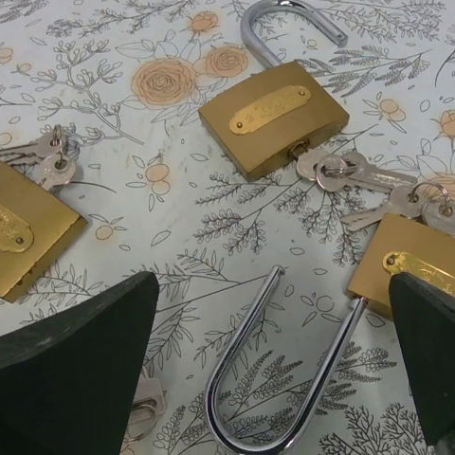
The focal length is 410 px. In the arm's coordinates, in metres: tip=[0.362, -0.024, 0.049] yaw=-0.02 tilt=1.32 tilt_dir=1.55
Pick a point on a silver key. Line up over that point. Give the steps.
Silver key: at (400, 206)
Going straight down, the gripper lands at: (274, 314)
Gap right in the image ≈ 0.066 m
Gap up in the image ≈ 0.054 m
Image right, in the arm's axes = (cos(yaw), sin(yaw)) = (cos(-0.02), sin(-0.02)) = (1.000, -0.020)
Image up, in the arm's axes = (-sin(yaw), cos(yaw)) = (0.020, 1.000)
Move = gap right × image right + gap up × image up = 0.066 × (1.000, -0.020) + 0.054 × (0.020, 1.000) = (0.067, 0.053) m
New position = tip + move = (0.362, -0.024) + (0.067, 0.053) = (0.429, 0.029) m
Length of the move = √(0.067² + 0.053²) = 0.085 m
Lined up before moving (within 0.02 m)? 0.085 ≥ 0.02, so no
